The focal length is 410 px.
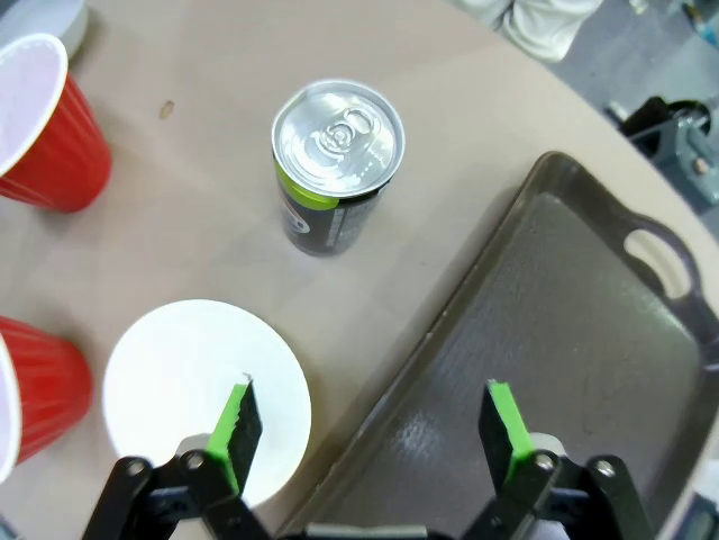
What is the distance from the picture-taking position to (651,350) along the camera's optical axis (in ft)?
0.91

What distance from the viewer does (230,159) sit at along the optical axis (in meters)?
0.26

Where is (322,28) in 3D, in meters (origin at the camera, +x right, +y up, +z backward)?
(-0.034, 0.201, -0.284)

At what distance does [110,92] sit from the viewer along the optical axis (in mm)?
256

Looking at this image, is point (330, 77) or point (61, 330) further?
point (330, 77)

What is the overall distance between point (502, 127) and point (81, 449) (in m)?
0.39

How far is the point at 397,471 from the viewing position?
24.0 centimetres

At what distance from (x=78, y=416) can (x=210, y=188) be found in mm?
178

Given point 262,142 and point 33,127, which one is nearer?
point 33,127

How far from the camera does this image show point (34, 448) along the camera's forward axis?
0.14 m

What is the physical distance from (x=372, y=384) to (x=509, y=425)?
0.15 m

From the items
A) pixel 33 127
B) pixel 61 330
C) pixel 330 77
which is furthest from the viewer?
pixel 330 77

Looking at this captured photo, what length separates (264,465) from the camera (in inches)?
7.60

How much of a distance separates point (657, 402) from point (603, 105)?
5.043ft

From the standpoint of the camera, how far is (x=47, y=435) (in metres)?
0.16

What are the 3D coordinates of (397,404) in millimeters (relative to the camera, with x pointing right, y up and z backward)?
(20, -78, -245)

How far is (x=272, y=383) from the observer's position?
0.657ft
